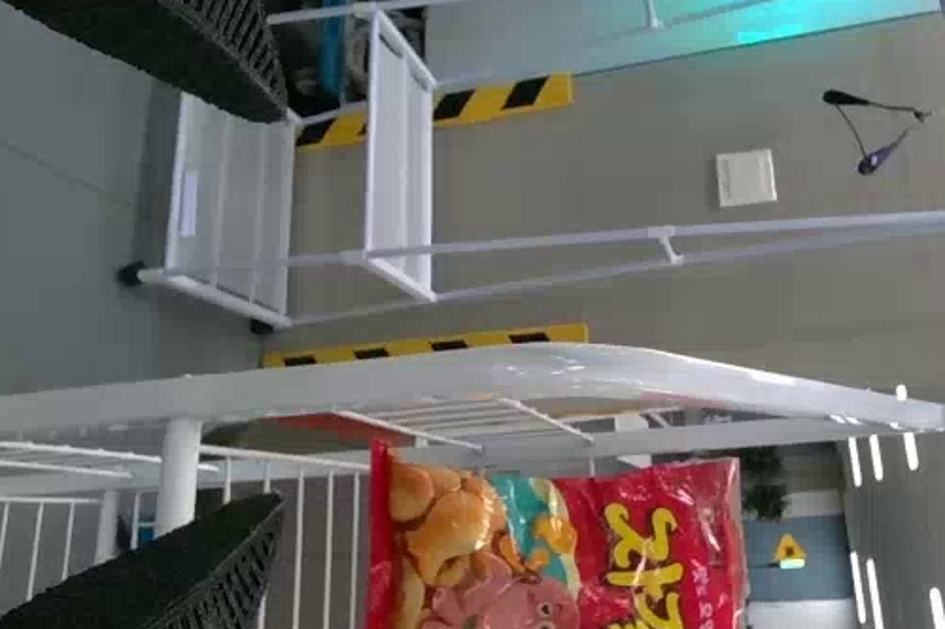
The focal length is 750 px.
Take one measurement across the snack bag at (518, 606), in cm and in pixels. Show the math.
Actual size ≈ 20.6 cm
Edge pixels: (369, 606), (741, 606)
Size in the image = 741 − 369 = 372 px
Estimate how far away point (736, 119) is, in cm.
164.3
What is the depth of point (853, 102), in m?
1.559
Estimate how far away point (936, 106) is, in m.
1.541
